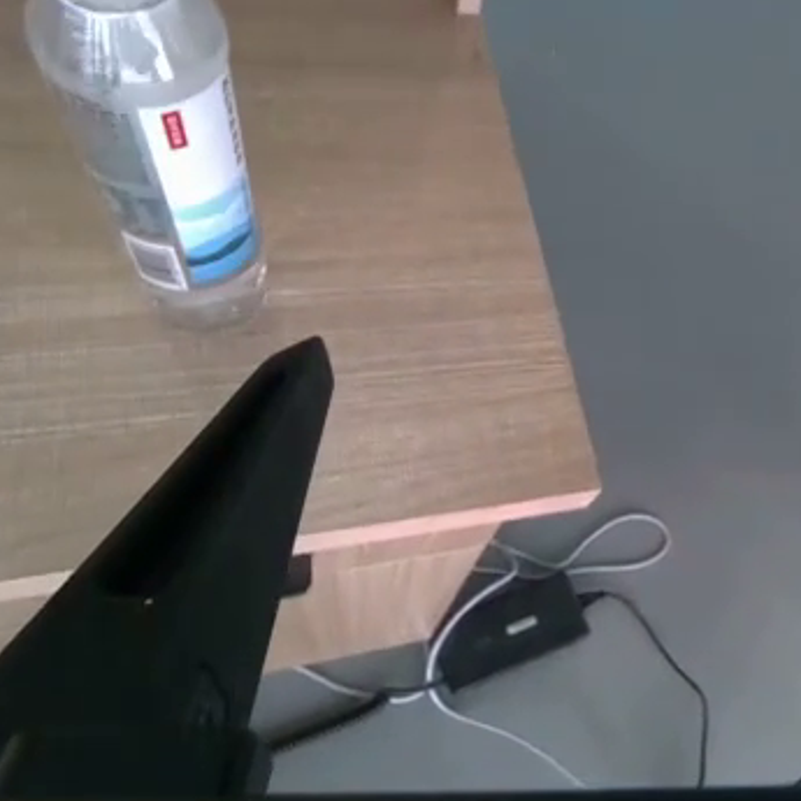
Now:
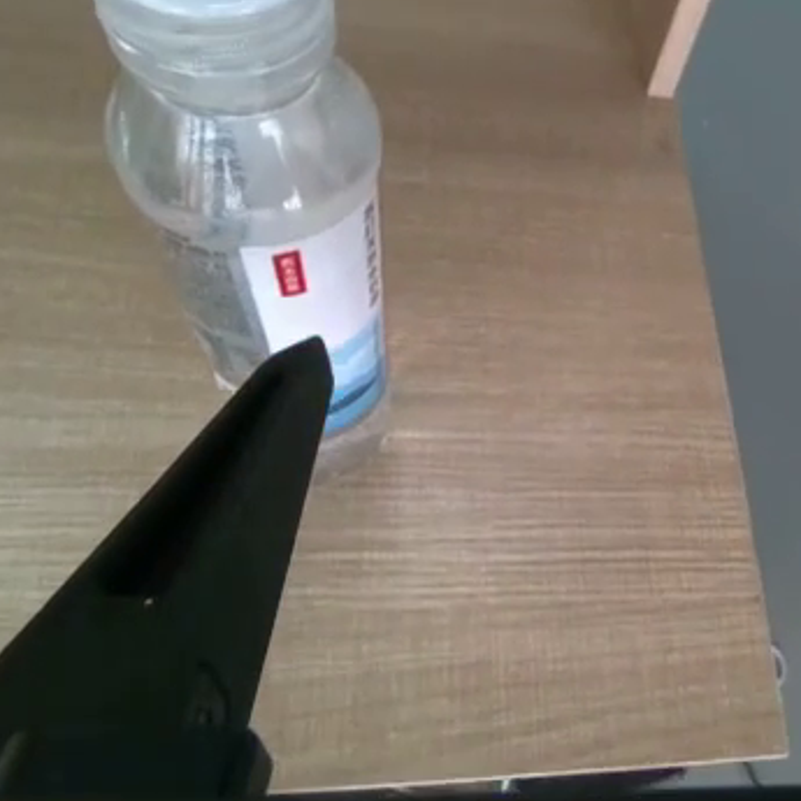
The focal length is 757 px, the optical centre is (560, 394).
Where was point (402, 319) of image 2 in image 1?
[269, 205]
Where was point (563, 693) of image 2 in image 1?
[428, 464]
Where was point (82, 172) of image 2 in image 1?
out of view
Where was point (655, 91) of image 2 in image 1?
[463, 9]
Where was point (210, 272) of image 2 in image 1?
[116, 131]
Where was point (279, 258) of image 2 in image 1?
[166, 117]
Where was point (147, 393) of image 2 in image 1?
[60, 277]
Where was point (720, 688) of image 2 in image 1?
[549, 452]
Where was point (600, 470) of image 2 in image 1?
[442, 307]
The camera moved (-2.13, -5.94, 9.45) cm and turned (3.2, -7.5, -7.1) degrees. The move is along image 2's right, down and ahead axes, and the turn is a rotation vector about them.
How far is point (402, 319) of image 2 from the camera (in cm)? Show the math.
Match in image 1: (269, 205)
Lens distortion: small
With the camera's turn undone = (269, 205) rotated by (-3.2, 7.5, 7.1) degrees = (402, 229)
Shift in y = 229 − 319 = -90 px
Pixels from centre = 229 − 394 = -165 px
Depth = (focal length × move down − pixels from centre × move ahead) / shift = (757 × (-5.94) − (-165) × 9.45) / (-90) = (-4496.58 − (-1559.25)) / (-90) = -2937.33 / (-90) = 32.6 cm
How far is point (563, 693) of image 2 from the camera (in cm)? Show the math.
Match in image 1: (428, 464)
Lens distortion: small
With the camera's turn undone = (428, 464) rotated by (-3.2, 7.5, 7.1) degrees = (518, 495)
Shift in y = 495 − 693 = -198 px
Pixels from centre = 495 − 394 = 101 px
Depth = (focal length × move down − pixels from centre × move ahead) / shift = (757 × (-5.94) − 101 × 9.45) / (-198) = (-4496.58 − 954.45) / (-198) = -5451.03 / (-198) = 27.5 cm
